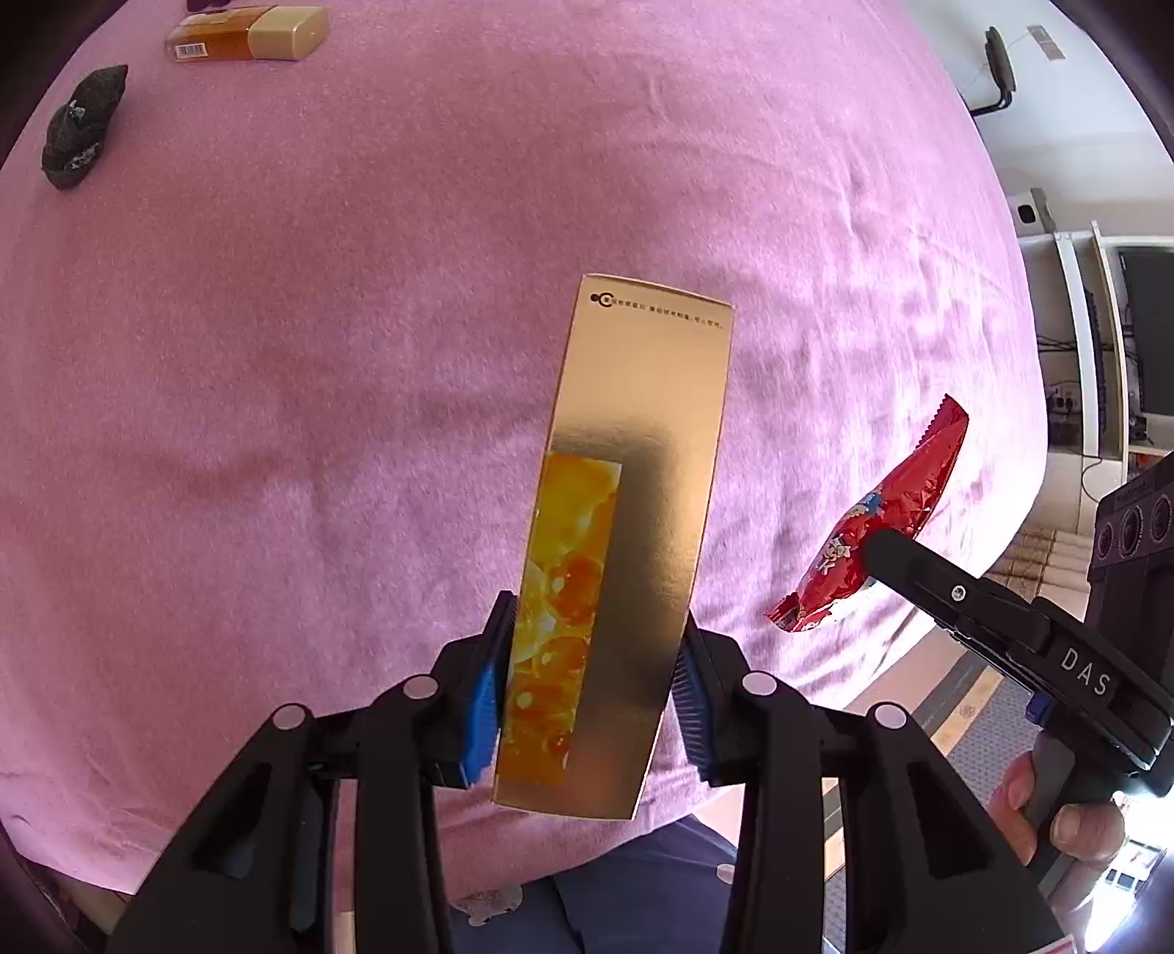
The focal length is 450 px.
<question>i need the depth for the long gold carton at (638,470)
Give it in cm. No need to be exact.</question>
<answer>It's about 10 centimetres away.</answer>
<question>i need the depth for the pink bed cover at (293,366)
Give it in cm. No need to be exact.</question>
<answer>It's about 15 centimetres away.</answer>
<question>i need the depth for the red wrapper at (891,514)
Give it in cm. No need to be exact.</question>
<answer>It's about 15 centimetres away.</answer>
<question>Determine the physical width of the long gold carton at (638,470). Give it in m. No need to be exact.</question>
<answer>Somewhere near 0.04 metres.</answer>
